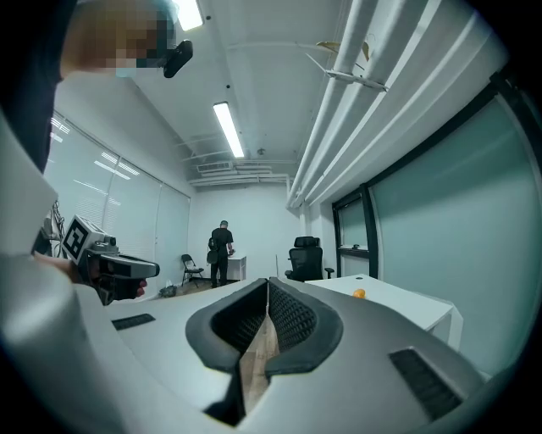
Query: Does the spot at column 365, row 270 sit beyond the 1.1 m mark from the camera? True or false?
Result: True.
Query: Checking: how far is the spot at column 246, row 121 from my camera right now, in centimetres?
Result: About 219.1 cm.
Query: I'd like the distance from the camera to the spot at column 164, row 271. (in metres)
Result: About 2.160 m.
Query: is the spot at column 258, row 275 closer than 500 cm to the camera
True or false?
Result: True.
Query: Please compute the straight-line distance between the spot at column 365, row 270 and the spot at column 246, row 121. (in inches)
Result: About 129.6 in.
